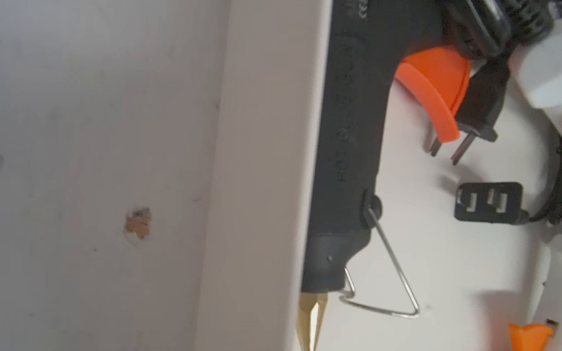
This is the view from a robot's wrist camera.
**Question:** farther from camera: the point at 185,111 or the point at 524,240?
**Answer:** the point at 524,240

